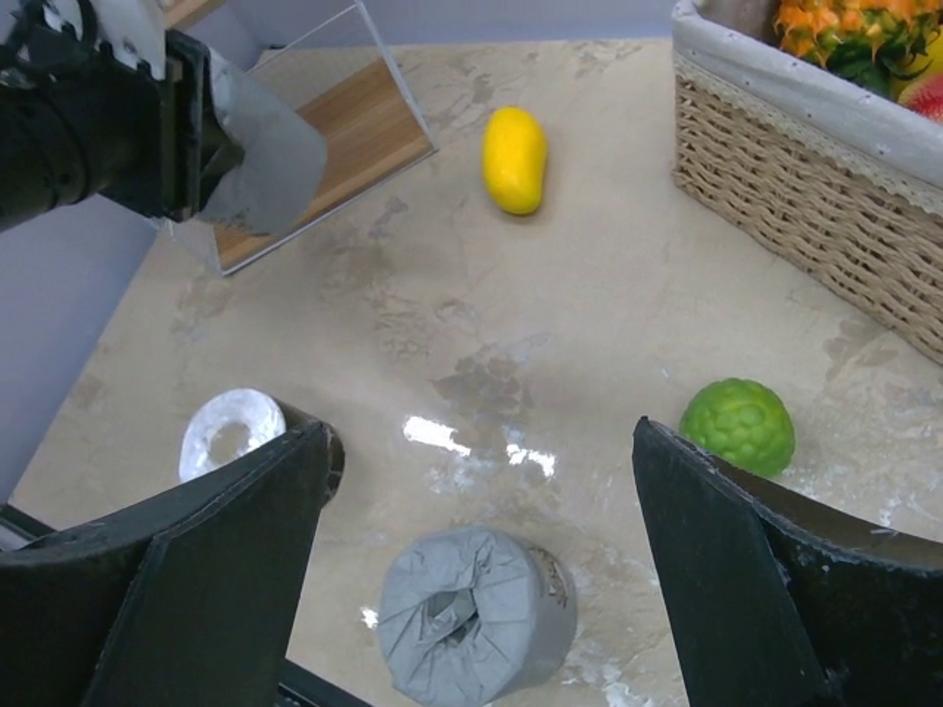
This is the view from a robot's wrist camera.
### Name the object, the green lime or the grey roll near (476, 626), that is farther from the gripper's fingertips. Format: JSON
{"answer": "green lime"}

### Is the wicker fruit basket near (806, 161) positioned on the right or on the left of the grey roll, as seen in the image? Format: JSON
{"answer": "right"}

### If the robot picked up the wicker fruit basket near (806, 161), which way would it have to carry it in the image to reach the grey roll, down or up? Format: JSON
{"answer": "down"}

